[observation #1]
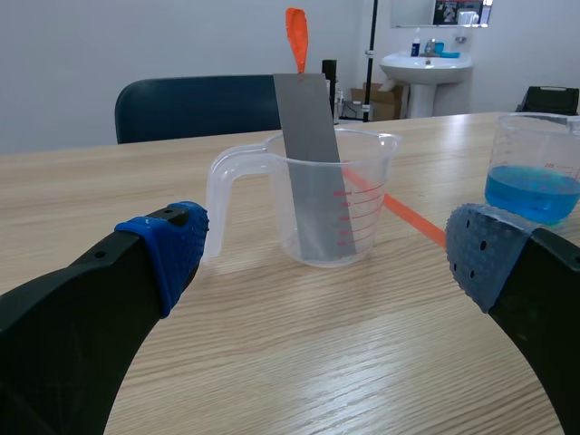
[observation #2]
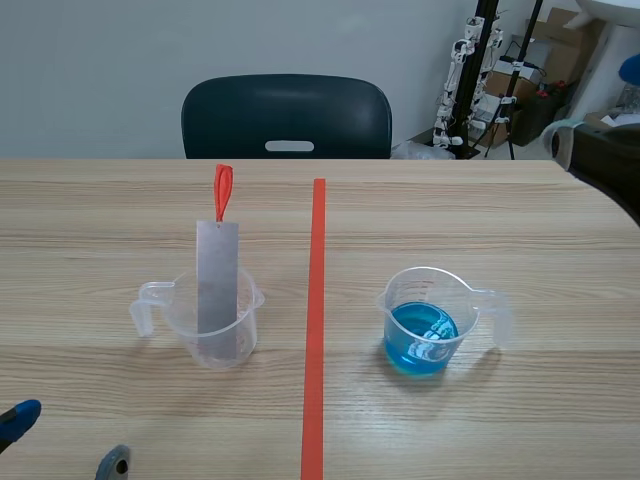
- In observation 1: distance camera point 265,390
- 0.175 m
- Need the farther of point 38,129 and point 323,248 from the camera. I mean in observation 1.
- Point 38,129
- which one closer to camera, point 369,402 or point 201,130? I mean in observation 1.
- Point 369,402
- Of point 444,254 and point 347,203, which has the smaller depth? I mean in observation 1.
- Point 347,203
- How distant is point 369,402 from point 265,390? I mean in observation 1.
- 0.050 m
